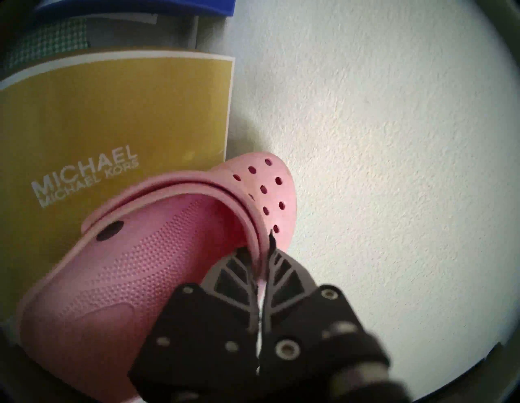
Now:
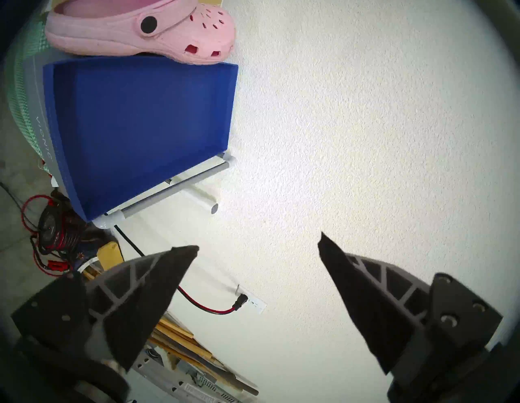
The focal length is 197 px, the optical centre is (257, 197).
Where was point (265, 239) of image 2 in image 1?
hidden
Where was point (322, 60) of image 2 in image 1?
[359, 232]
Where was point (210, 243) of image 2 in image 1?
hidden
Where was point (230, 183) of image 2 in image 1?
hidden
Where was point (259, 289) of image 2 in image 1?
hidden
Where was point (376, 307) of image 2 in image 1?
on the gripper
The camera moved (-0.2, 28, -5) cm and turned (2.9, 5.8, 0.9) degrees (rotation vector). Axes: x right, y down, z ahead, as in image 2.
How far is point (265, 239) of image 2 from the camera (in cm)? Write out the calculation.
In image 1: hidden, so can't triangulate
Depth by eye ≈ 51.0 cm
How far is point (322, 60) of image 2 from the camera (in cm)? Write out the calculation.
In image 1: (359, 232)
Lens distortion: too large to triangulate
Depth by eye ≈ 29.9 cm
